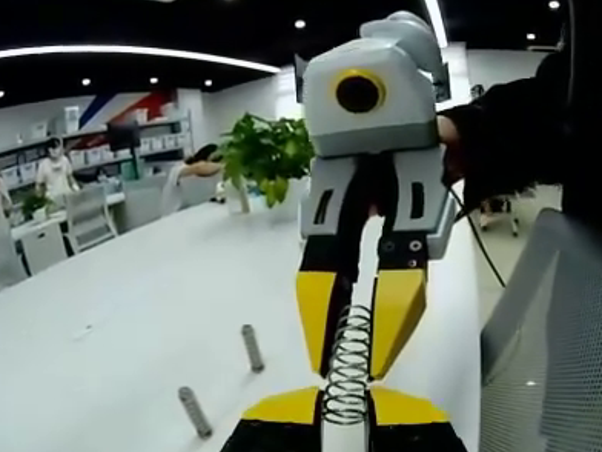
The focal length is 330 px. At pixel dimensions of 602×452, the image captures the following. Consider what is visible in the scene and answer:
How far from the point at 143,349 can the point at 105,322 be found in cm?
15.5

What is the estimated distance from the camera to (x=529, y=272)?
281 mm

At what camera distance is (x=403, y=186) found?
0.547 ft

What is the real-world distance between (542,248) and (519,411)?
0.169m

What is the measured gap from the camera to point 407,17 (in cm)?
16.3

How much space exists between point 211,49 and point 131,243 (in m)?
4.757

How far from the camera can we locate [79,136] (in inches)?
166.63

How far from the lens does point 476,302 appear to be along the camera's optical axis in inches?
15.68

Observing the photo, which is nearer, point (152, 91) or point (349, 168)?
point (349, 168)

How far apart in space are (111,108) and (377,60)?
6.455m

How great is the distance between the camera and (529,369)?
0.214 m

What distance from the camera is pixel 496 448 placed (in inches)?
7.08

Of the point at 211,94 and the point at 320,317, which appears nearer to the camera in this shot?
the point at 320,317

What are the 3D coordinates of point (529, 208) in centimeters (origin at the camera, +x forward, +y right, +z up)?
(338.1, 285.8, 25.3)

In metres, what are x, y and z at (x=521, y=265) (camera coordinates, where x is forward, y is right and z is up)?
(0.302, 0.245, -0.043)

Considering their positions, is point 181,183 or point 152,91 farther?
point 152,91

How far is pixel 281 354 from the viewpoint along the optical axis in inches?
14.33

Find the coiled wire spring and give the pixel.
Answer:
(350,355)
